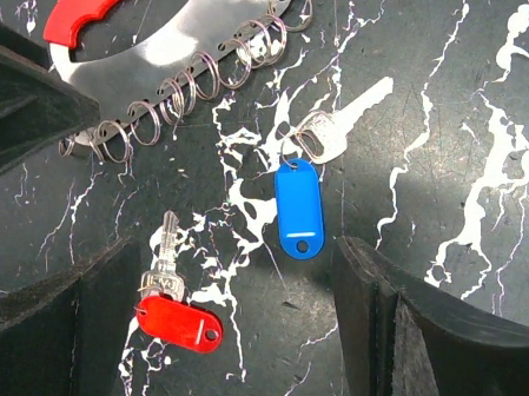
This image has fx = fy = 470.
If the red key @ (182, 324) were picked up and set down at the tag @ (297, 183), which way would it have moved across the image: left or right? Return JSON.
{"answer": "right"}
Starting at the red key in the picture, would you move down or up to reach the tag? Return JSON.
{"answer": "up"}
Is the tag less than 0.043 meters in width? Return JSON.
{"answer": true}
